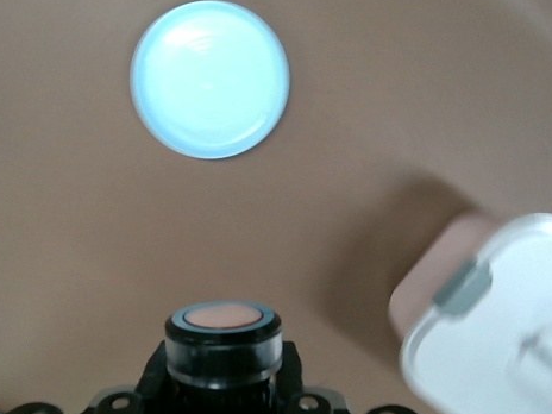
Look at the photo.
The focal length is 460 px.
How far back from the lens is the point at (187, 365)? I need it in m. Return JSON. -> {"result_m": 0.123}
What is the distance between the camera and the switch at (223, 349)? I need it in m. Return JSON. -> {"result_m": 0.120}
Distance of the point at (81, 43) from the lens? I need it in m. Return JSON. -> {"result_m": 0.551}
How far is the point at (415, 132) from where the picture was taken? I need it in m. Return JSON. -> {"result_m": 0.609}
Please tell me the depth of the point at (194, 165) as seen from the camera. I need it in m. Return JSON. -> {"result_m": 0.596}
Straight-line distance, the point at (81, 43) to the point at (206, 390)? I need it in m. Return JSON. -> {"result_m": 0.543}
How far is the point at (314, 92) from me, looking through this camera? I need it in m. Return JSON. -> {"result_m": 0.587}
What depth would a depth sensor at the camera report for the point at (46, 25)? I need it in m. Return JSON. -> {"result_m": 0.543}
